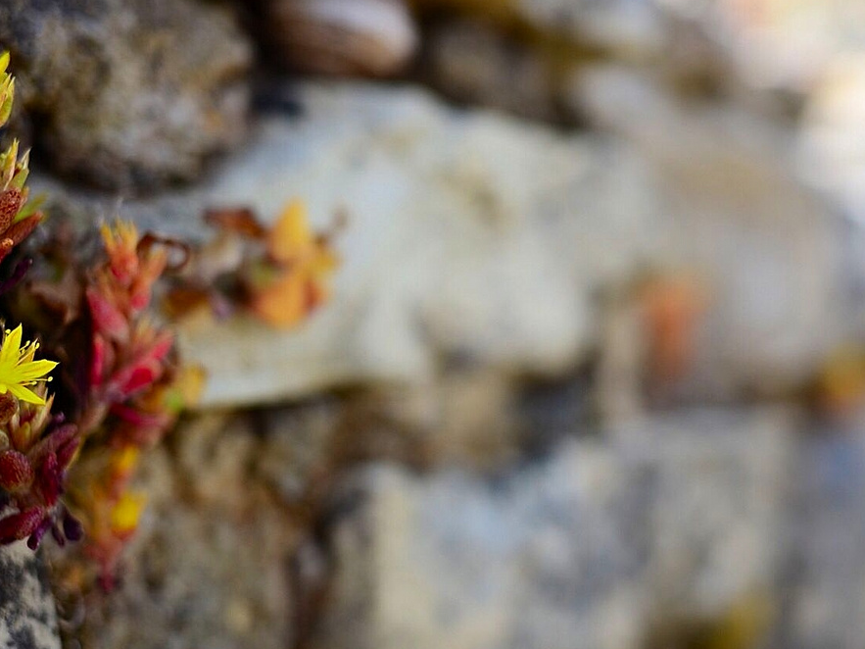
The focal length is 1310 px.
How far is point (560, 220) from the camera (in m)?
0.318
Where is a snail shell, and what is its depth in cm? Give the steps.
Pixel: (343, 26)
Edges: (267, 15), (416, 36)
Span in the image = √((416 - 267)² + (36 - 15)²) = 150 px
Actual span ≈ 2.9 cm
Distance = focal length · actual span / span in the image = 1310 · 2.9 / 150 = 25.3 cm
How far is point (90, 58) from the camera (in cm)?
21.3
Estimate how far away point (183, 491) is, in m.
0.228
